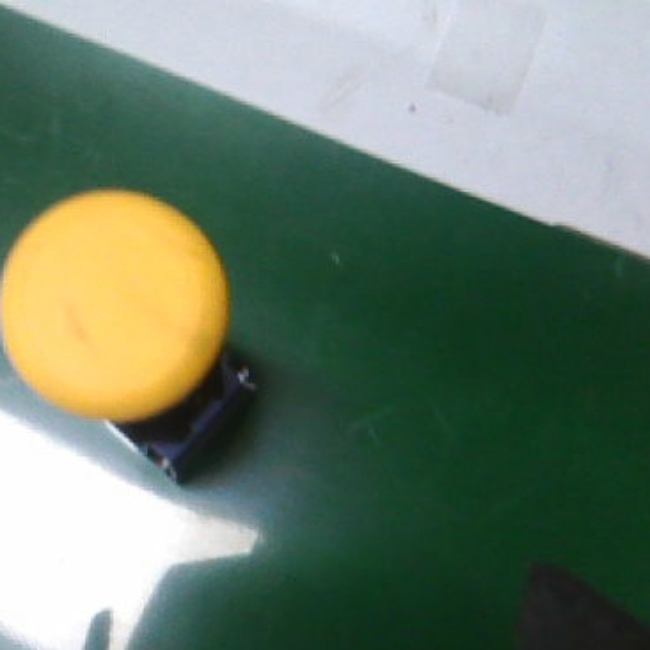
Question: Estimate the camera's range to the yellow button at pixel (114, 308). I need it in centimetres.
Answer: 12.8 centimetres

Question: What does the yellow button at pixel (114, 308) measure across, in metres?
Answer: 0.036 metres

